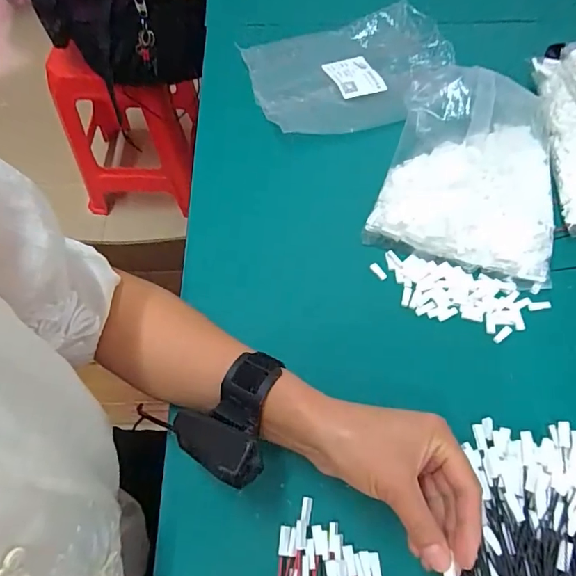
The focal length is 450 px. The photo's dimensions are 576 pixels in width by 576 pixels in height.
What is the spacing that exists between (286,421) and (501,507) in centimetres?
16.9

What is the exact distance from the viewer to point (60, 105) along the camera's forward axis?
3.721ft

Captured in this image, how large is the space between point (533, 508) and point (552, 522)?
16 mm

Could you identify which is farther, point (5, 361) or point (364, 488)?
point (364, 488)

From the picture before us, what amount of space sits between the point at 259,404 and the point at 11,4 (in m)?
2.421

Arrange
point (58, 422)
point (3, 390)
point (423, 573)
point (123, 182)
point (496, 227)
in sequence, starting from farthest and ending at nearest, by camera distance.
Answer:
1. point (123, 182)
2. point (496, 227)
3. point (423, 573)
4. point (58, 422)
5. point (3, 390)

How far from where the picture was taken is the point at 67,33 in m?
0.965

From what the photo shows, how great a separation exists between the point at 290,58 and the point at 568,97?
33.9cm

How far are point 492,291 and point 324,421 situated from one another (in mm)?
236

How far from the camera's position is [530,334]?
42.3cm

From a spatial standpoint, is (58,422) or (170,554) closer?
(58,422)

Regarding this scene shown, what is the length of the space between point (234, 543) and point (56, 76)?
1.120 meters

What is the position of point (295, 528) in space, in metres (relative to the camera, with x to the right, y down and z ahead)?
(0.005, 0.179, 0.336)

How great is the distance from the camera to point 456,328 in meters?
0.430

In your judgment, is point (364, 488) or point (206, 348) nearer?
point (364, 488)

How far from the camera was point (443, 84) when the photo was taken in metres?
0.482

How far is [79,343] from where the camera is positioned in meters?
0.327

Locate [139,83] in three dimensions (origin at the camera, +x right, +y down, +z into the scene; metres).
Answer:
(-0.334, -0.459, 1.018)

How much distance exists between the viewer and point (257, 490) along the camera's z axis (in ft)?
1.163

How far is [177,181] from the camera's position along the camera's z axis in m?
1.324

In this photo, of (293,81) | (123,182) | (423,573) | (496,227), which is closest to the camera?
(423,573)

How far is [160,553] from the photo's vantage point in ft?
1.116

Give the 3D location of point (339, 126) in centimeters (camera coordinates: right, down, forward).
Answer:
(6.1, -19.4, 54.4)
